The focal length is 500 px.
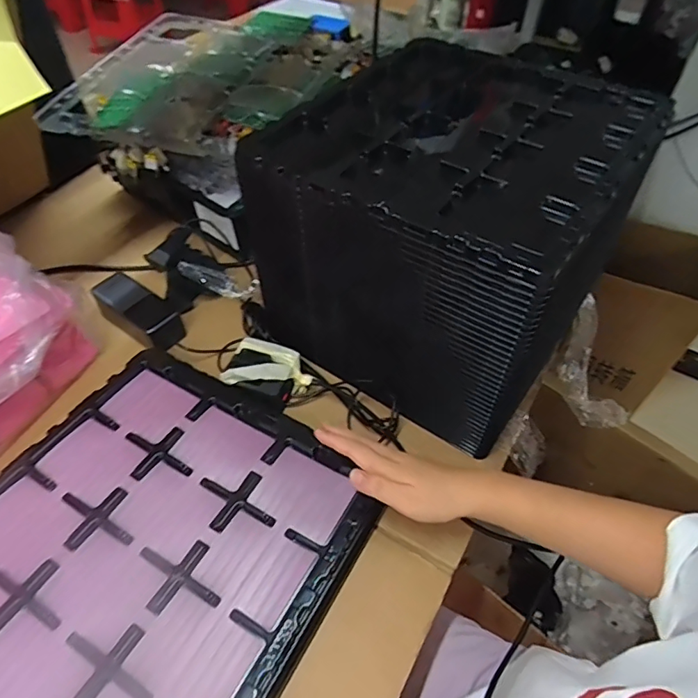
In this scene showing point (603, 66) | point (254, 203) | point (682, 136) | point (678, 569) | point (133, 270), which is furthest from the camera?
point (603, 66)

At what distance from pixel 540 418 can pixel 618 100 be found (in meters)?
0.616

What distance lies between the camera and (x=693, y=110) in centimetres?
98.7

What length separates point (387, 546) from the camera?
1.685ft

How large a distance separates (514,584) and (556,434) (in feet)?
1.131

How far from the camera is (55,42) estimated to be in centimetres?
79.1

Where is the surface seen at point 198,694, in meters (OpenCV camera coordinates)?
(-0.118, 0.272, 0.395)

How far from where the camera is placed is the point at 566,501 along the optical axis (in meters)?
0.457

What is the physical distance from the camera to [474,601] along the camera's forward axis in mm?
741

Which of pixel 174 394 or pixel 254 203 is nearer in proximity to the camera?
pixel 254 203

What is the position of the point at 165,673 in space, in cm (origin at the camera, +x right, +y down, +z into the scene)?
(-14.8, 26.1, 40.4)

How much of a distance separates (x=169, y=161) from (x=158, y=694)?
67.4 cm

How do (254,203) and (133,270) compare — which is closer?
(254,203)

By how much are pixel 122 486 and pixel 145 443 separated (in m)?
0.048

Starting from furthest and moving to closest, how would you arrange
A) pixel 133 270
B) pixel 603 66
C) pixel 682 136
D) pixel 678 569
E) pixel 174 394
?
1. pixel 603 66
2. pixel 682 136
3. pixel 133 270
4. pixel 174 394
5. pixel 678 569

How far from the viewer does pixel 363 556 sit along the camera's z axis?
511 millimetres

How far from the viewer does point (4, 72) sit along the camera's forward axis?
0.351m

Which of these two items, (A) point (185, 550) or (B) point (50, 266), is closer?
(A) point (185, 550)

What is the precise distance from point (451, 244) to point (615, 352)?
1050mm

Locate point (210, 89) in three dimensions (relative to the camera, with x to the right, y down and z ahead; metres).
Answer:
(-0.206, -0.386, 0.746)

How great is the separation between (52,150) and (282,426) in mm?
677

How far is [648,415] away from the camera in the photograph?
175.3cm

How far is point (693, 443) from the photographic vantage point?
5.898ft
